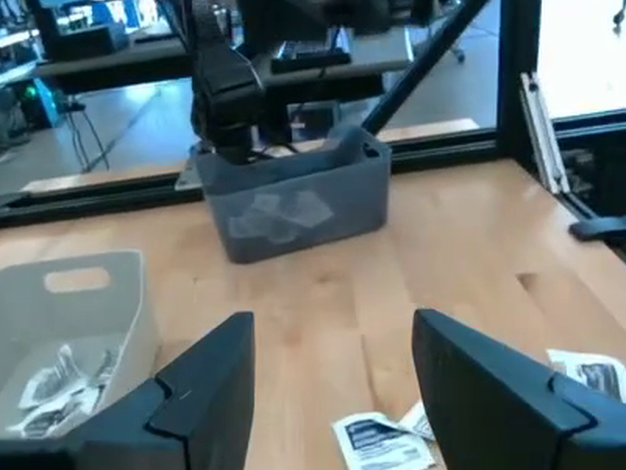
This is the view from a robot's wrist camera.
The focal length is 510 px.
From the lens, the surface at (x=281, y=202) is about 50 cm away.
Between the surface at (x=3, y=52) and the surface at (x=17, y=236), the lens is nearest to the surface at (x=17, y=236).
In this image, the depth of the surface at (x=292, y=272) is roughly 50 cm.
